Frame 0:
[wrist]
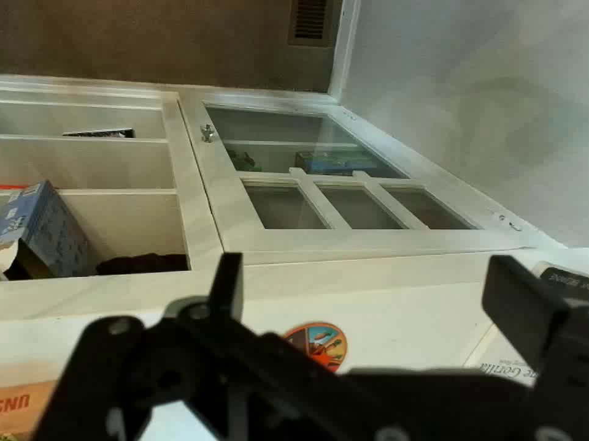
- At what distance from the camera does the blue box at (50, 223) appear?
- 64.6 cm.
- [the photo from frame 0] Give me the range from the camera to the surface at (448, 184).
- 89.7 cm.
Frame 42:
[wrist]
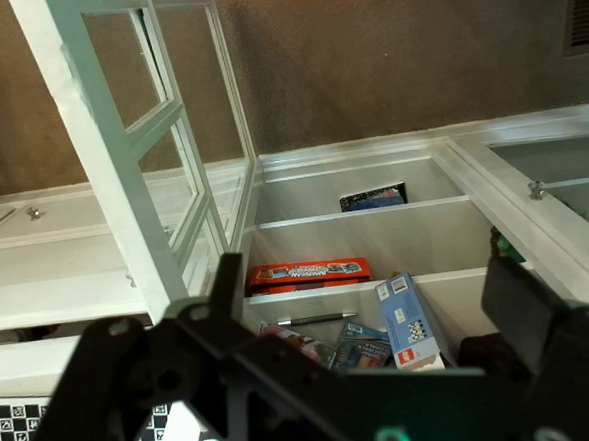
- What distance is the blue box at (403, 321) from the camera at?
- 64.5 cm.
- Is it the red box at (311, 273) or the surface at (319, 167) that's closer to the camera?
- The red box at (311, 273).
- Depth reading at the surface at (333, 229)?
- 101.6 cm.
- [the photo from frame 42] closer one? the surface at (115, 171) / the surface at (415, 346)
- The surface at (115, 171).
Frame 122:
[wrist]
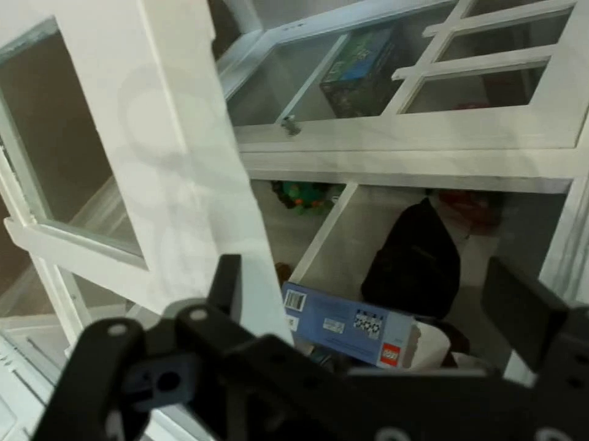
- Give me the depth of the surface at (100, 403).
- 8.3 cm.
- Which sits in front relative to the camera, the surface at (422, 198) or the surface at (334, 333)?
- The surface at (334, 333).
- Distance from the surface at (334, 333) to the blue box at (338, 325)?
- 1.0 cm.
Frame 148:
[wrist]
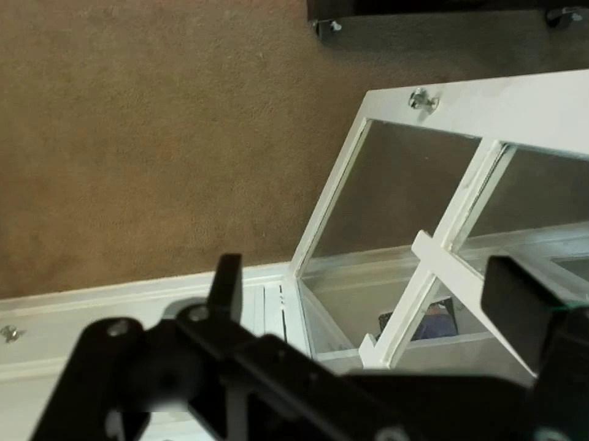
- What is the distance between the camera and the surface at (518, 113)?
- 38.4 cm.
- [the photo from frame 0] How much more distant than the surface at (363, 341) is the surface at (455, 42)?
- 39.7 cm.
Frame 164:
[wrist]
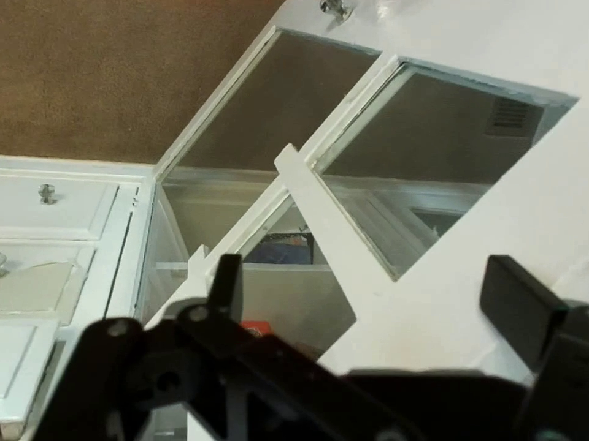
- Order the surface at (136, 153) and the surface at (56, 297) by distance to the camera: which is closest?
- The surface at (56, 297).
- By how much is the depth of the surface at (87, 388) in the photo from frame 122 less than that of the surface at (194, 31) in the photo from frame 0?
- 120.4 cm.
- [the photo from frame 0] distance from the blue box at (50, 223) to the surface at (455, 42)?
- 84.5 cm.
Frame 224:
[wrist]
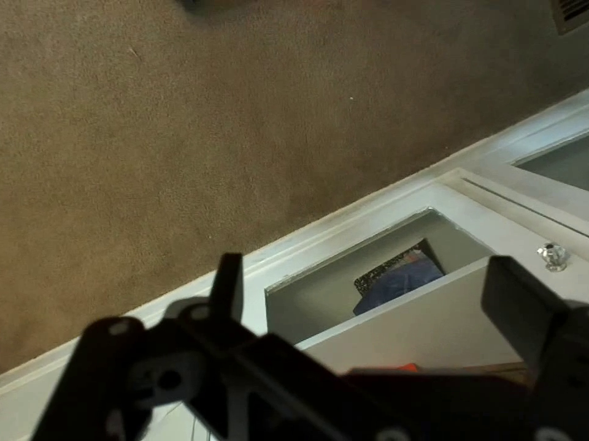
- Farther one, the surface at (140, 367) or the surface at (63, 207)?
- The surface at (63, 207).
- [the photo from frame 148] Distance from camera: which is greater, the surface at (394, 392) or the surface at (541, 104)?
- The surface at (541, 104).
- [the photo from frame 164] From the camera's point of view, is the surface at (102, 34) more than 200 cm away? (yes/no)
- No.
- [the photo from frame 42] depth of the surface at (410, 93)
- 128.1 cm.
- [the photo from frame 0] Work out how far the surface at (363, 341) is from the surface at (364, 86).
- 94.0 cm.
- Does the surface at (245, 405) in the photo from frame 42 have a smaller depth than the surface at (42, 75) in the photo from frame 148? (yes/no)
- Yes.
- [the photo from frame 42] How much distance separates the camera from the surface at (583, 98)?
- 130.5 cm.
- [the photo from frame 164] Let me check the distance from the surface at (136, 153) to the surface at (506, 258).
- 99.3 cm.
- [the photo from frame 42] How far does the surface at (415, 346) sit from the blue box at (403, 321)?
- 5.4 cm.
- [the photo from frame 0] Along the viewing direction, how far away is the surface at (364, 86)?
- 131.8 cm.
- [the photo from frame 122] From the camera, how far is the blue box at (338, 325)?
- 51.8 cm.
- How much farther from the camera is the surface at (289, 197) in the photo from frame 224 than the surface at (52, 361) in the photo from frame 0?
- 64.1 cm.
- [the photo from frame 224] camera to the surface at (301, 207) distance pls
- 106.8 cm.
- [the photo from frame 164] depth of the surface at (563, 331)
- 10.7 cm.
